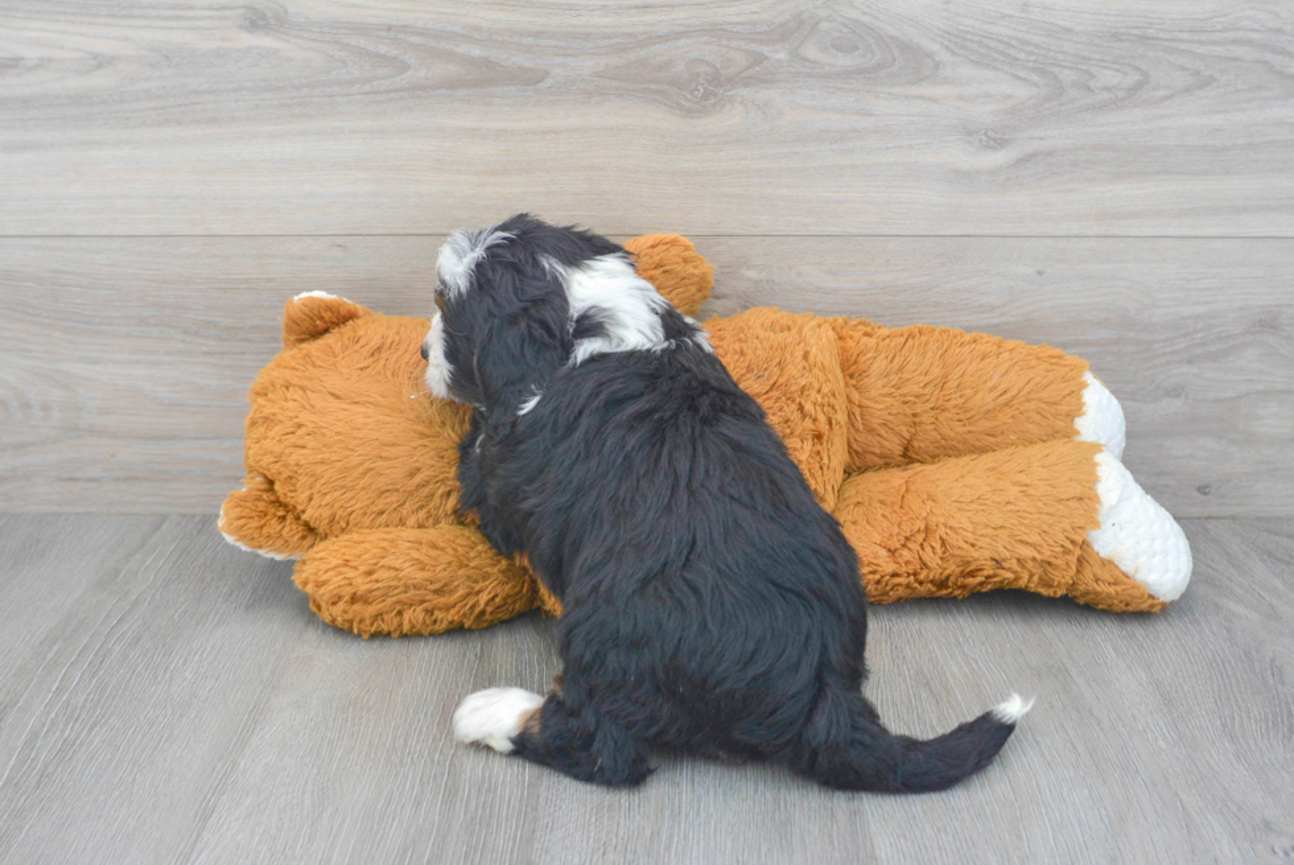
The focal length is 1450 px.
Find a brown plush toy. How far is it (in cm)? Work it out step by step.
Location: (833, 400)
Edge pixels: (246, 460), (1177, 526)
Span in the image = √((1177 - 246)² + (526 - 460)²) = 933 px
True span ≈ 60.5 cm
Depth = focal length × true span / span in the image = 1450 × 60.5 / 933 = 94.0 cm
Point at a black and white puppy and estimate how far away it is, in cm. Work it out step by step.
Location: (655, 531)
Edge pixels: (454, 235), (835, 785)
Span in the image = √((835 - 454)² + (785 - 235)²) = 669 px
True span ≈ 36.2 cm
Depth = focal length × true span / span in the image = 1450 × 36.2 / 669 = 78.5 cm
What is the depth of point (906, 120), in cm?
99.7
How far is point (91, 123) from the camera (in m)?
1.004
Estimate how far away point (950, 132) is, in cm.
100.0
